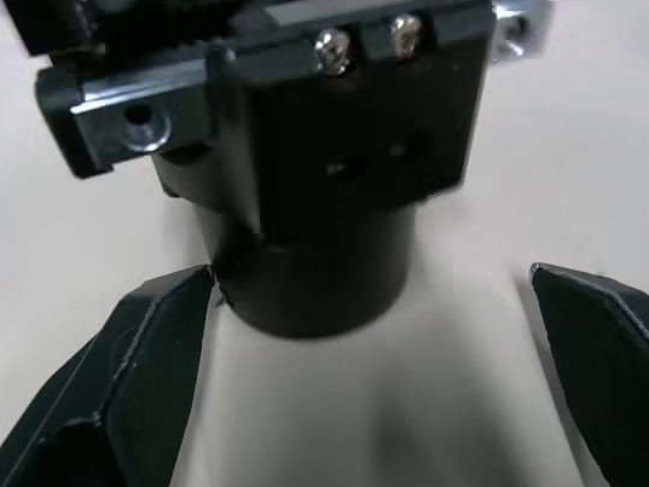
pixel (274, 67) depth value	2.2 inches
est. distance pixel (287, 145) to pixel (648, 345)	2.2 inches
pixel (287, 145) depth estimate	2.4 inches
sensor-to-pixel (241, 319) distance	4.4 inches
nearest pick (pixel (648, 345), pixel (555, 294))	pixel (648, 345)
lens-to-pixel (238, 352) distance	4.1 inches
